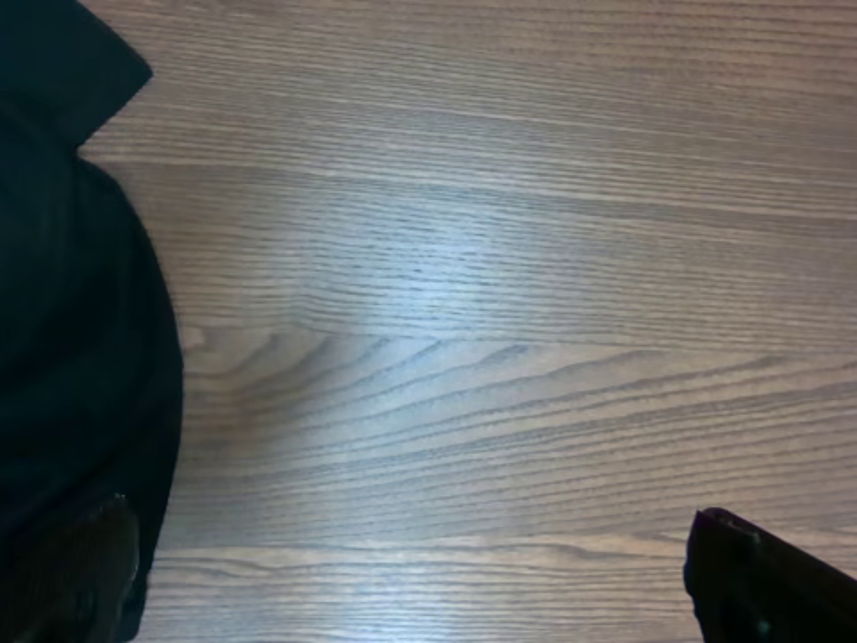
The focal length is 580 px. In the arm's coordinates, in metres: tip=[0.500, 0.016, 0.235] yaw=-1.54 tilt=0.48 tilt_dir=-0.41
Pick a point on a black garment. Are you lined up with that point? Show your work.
Black garment: pixel (11, 347)
Where the gripper would land: (324, 370)
Gap right in the image ≈ -0.156 m
Gap up in the image ≈ 0.016 m
Image right, in the arm's axes = (cos(yaw), sin(yaw)) = (cos(-1.54), sin(-1.54)) = (0.031, -1.000)
Image up, in the arm's axes = (-sin(yaw), cos(yaw)) = (1.000, 0.031)
Move = gap right × image right + gap up × image up = -0.156 × (0.031, -1.000) + 0.016 × (1.000, 0.031) = (0.011, 0.156) m
Target = tip + move = (0.500, 0.016) + (0.011, 0.156) = (0.511, 0.172) m
Distance to move = √(0.011² + 0.156²) = 0.156 m
Lined up (within 0.02 m)? 0.156 ≥ 0.02, so no
